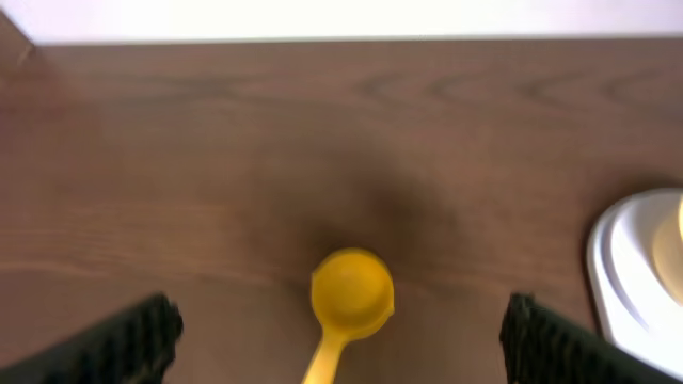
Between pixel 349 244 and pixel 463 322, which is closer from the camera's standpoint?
pixel 463 322

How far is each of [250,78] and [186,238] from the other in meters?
0.223

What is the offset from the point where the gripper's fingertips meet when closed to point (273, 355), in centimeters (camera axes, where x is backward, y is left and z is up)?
(-18.4, 5.5, -9.8)

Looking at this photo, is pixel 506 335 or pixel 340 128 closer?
pixel 506 335

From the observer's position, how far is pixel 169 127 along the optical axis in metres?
0.411

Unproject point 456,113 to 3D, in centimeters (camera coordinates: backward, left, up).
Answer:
(-39.4, -12.8, 9.0)

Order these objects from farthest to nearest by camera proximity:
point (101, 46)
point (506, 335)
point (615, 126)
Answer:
point (101, 46), point (615, 126), point (506, 335)

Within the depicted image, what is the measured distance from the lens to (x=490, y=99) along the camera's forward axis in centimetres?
40.2

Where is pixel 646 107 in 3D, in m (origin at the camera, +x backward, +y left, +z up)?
(-0.382, -0.337, 0.095)

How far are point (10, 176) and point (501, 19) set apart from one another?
62.3 cm

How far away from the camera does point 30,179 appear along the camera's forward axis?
0.385 metres

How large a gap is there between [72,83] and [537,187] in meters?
0.588

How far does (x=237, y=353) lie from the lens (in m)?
0.281

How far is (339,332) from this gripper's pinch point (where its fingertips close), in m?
0.182

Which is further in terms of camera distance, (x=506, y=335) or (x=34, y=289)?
(x=34, y=289)

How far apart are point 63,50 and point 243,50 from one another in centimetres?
27.5

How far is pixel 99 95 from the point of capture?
17.64 inches

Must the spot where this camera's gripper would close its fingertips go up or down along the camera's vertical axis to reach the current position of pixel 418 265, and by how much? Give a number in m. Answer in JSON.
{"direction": "down", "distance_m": 0.031}

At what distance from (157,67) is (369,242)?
0.380m

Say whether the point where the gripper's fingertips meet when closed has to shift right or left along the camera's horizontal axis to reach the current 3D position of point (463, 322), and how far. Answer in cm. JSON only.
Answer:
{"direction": "right", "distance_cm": 9.9}

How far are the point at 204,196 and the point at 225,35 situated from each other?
0.263m

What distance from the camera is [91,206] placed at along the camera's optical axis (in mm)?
362

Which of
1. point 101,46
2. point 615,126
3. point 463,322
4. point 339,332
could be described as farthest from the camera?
point 101,46

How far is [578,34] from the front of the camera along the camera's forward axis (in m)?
0.450

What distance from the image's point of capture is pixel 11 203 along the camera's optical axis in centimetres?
37.1

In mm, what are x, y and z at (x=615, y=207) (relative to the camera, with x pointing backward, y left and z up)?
(-300, -238, -13)

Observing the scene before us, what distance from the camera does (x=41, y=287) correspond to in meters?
0.320
